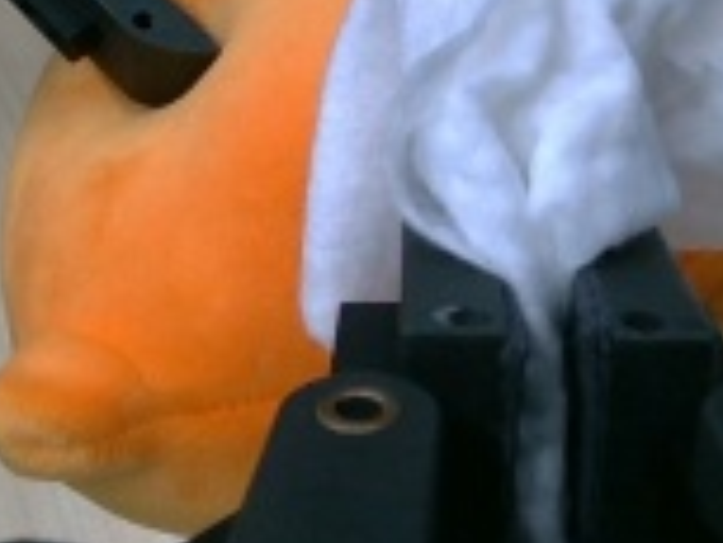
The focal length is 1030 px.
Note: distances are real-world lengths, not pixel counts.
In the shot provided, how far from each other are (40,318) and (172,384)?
33 millimetres

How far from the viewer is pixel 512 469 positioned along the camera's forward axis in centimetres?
8.1

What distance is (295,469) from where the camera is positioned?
0.064m

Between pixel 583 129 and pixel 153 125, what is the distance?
0.079 metres

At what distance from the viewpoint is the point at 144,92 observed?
155mm

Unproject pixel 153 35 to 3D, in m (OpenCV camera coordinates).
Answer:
(-0.030, -0.035, 0.148)

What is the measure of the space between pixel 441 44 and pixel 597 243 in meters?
0.023

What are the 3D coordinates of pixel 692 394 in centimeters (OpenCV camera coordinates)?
(2.4, 0.9, 7.4)

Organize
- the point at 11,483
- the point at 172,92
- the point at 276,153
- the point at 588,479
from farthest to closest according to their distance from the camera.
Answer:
the point at 11,483 > the point at 172,92 > the point at 276,153 > the point at 588,479

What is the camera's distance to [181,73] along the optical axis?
0.492ft

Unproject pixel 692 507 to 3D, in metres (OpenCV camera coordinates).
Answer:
(0.023, 0.017, 0.073)

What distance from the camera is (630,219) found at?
8.8 cm

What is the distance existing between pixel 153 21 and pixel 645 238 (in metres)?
0.089

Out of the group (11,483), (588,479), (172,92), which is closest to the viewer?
(588,479)

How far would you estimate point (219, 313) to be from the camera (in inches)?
4.72

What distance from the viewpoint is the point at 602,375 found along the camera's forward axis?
0.075 m

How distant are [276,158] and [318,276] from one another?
2.5 cm

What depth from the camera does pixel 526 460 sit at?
8.5 cm

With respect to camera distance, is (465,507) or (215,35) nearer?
(465,507)

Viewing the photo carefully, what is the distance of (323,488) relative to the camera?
6.3cm

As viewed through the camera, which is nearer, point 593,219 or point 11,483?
point 593,219
